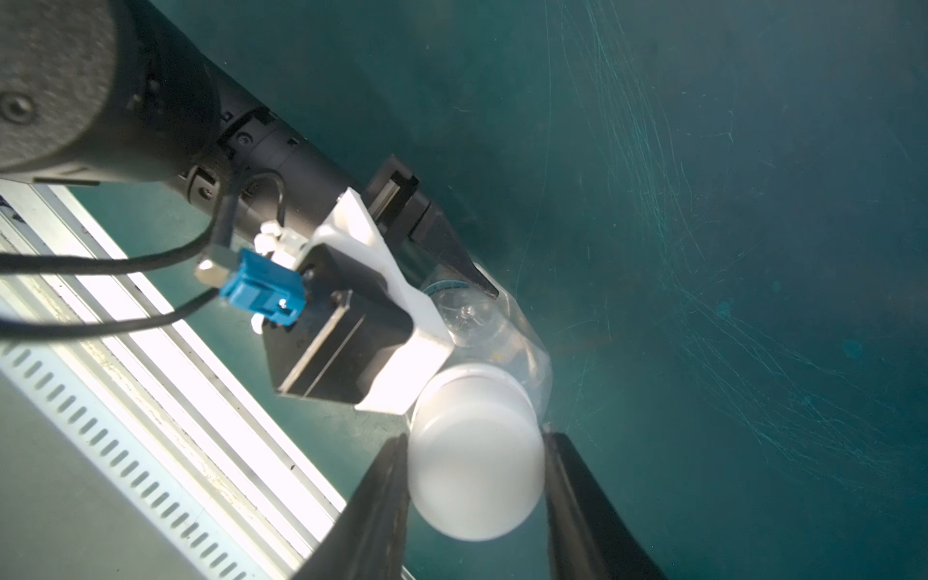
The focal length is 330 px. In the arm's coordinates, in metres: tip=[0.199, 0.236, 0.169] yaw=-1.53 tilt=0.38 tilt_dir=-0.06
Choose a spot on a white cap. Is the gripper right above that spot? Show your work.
White cap: at (474, 466)
Where the gripper would land: (466, 457)
Error right in the picture ≈ 0.002 m
Error up in the picture ≈ 0.004 m
Picture right, in the arm's axes = (cos(yaw), sin(yaw)) = (cos(-1.53), sin(-1.53)) = (0.041, -0.999)
Picture up, in the arm's axes = (-sin(yaw), cos(yaw)) = (0.999, 0.041)
Move = error right × picture right + error up × picture up = 0.002 × (0.041, -0.999) + 0.004 × (0.999, 0.041) = (0.004, -0.002) m
Target = tip + move = (0.199, 0.236) + (0.004, -0.002) = (0.203, 0.234) m
Distance to move = √(0.004² + (-0.002)²) = 0.004 m
Lined up (within 0.02 m)? 0.004 < 0.02, so yes
